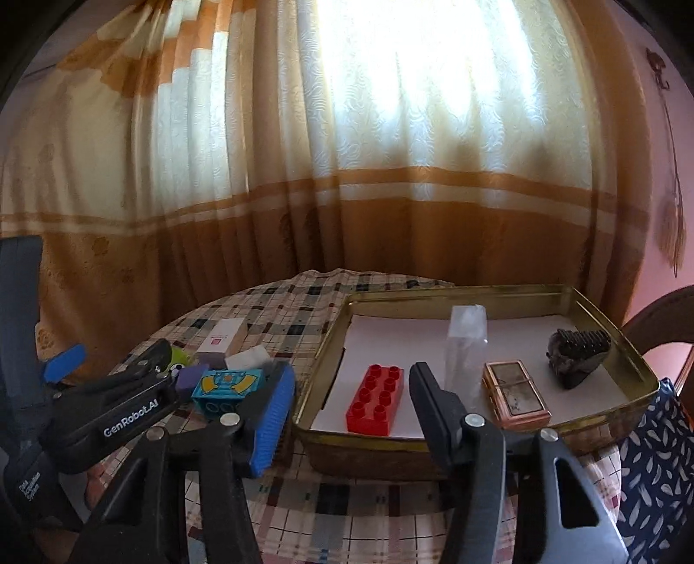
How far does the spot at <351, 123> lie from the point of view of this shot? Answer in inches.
18.2 in
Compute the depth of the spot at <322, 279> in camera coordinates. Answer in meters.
0.481 m
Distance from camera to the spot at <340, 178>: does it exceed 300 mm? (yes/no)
Yes
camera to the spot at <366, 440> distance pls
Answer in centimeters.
13.3 cm
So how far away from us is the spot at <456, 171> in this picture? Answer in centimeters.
45.2 cm
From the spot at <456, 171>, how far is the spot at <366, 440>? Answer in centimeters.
50.0 cm
